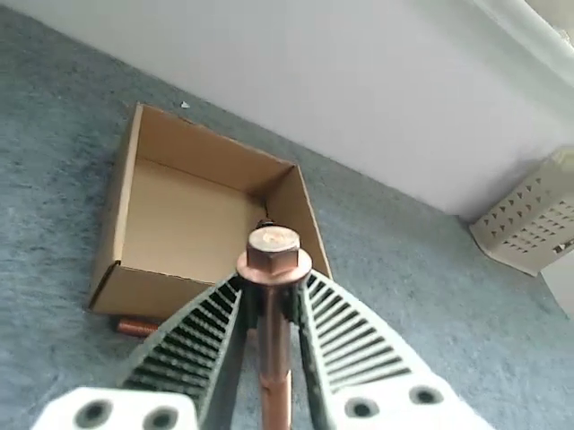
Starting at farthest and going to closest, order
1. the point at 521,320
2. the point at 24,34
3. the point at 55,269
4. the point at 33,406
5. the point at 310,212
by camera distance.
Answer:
the point at 521,320 > the point at 24,34 > the point at 310,212 > the point at 55,269 > the point at 33,406

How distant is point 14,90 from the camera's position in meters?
0.318

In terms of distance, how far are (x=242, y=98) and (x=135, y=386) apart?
425 millimetres

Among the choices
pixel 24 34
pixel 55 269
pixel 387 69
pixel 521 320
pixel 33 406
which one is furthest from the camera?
pixel 521 320

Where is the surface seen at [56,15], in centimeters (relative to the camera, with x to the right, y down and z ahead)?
(-22.1, -19.2, 38.8)

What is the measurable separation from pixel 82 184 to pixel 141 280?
117 mm

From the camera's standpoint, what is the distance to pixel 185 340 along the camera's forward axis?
0.095 m

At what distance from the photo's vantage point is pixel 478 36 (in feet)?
1.469

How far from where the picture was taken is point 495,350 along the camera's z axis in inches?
17.96

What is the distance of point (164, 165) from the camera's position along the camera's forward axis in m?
0.349

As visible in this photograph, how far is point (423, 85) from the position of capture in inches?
19.12

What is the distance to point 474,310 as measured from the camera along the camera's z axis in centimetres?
49.2

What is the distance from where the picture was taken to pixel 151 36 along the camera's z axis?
1.352 ft

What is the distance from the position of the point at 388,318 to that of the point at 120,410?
346 mm

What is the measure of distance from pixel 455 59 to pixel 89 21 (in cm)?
39.2

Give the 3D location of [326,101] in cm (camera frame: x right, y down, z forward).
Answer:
(4.8, -13.7, 48.6)

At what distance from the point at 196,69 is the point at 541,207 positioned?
494 mm

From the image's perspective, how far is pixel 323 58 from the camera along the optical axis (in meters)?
0.448

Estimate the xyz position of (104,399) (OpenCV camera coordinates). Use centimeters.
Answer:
(-3.4, 3.4, 7.5)

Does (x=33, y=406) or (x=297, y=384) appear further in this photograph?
(x=297, y=384)

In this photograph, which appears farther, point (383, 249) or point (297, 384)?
point (383, 249)

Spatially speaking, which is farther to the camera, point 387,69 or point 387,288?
point 387,69

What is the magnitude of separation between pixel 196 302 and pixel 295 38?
0.385 m
